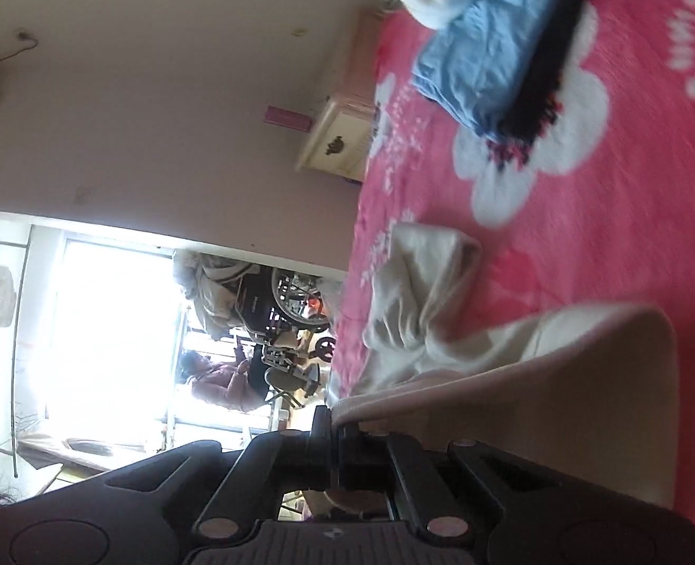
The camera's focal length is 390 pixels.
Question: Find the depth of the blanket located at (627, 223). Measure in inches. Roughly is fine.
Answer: 8 in

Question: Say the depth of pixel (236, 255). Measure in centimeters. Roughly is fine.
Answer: 173 cm

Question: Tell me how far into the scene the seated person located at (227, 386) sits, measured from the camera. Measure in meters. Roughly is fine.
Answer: 2.75 m

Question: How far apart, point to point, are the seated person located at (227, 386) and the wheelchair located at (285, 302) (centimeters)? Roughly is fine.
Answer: 108 cm

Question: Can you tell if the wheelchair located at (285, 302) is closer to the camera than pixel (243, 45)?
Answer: nope

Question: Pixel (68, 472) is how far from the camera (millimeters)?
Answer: 1888 mm

